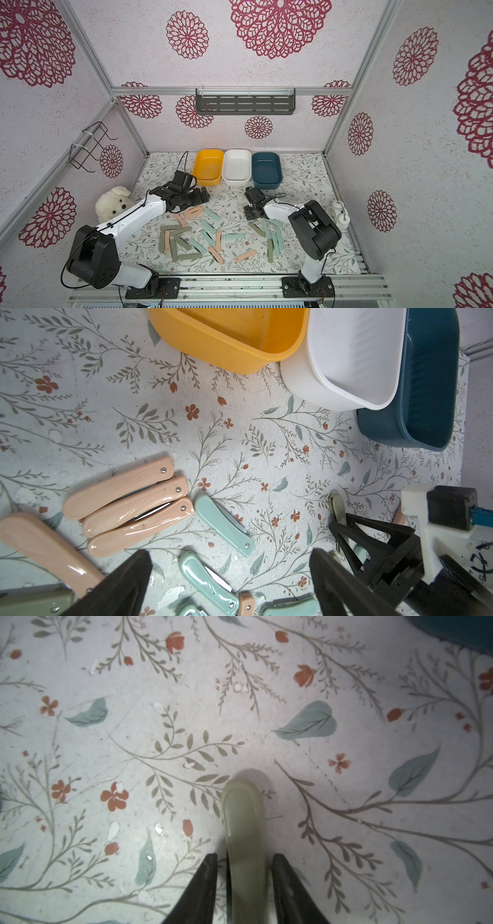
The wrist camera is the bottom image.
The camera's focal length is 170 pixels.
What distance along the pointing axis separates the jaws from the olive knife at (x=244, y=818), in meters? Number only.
0.013

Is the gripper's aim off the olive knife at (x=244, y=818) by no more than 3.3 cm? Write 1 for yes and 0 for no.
1

